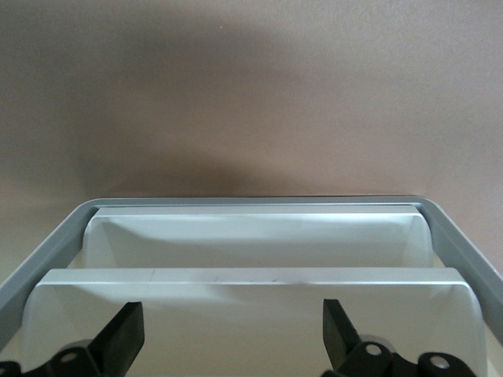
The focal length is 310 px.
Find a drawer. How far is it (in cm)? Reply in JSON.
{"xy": [251, 303], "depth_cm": 17.7}
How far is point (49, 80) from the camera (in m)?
0.203
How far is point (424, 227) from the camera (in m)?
0.215
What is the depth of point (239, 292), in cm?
17.4
